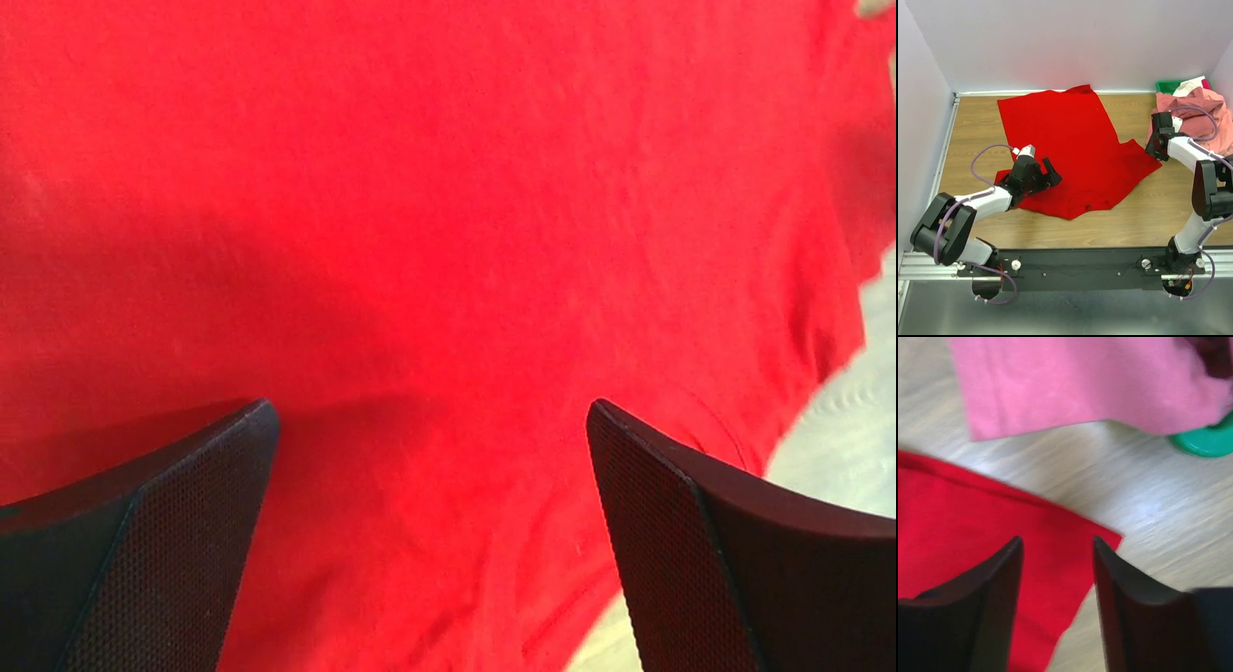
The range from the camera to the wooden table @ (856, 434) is 409 mm.
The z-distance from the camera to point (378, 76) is 157 mm.
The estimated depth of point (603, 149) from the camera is 213 mm.
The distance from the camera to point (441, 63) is 168 mm.
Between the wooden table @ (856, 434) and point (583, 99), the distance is 366 mm.
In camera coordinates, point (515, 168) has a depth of 190 mm.
